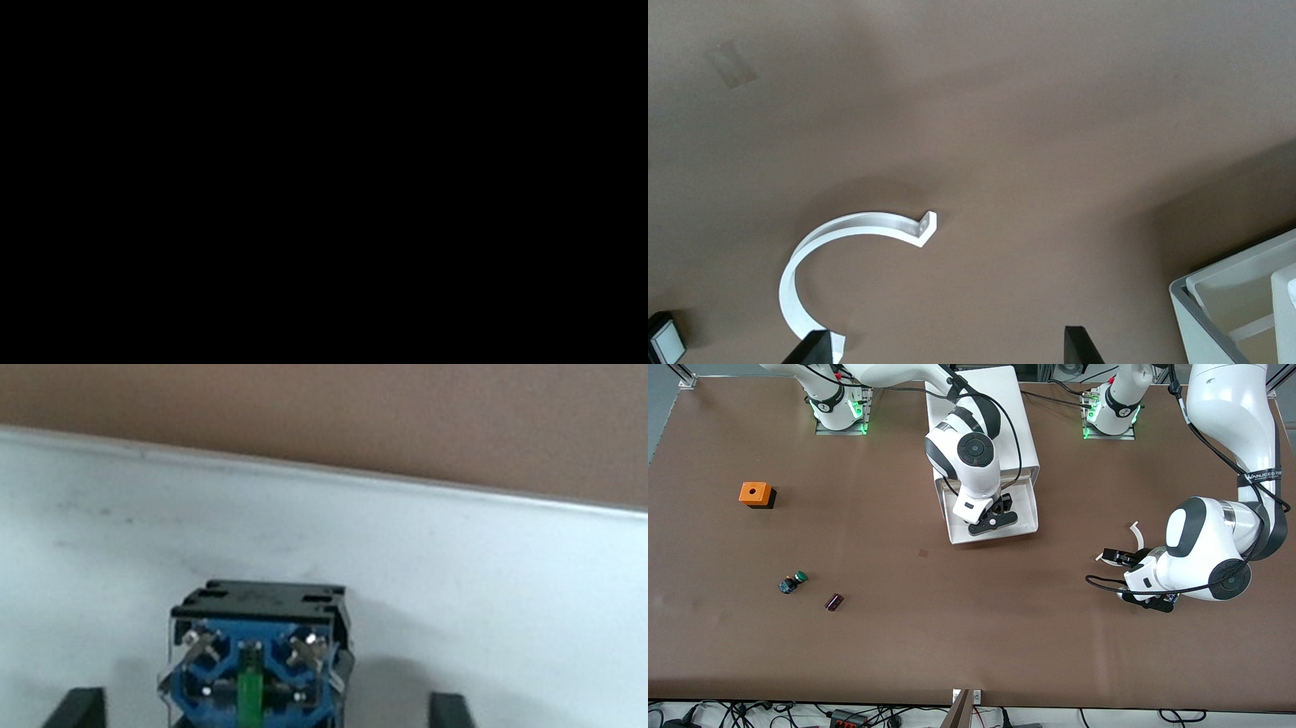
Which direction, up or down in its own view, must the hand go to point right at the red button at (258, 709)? up
